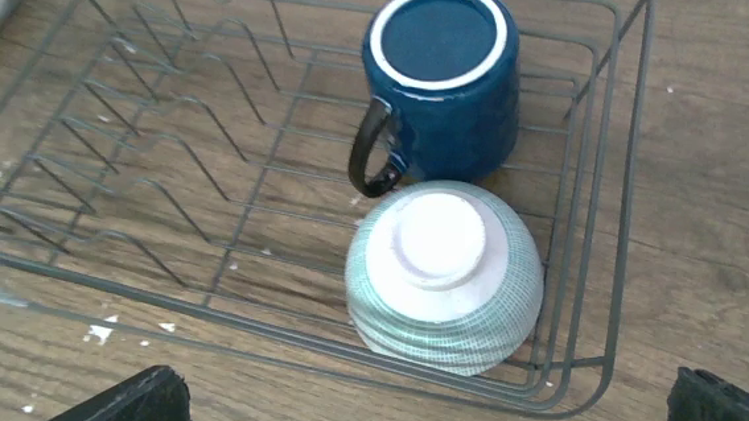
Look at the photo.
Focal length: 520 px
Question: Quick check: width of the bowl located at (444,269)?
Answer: My estimate is 105 mm.

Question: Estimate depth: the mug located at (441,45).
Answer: Maybe 264 mm.

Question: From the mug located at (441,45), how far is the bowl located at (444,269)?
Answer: Close to 115 mm.

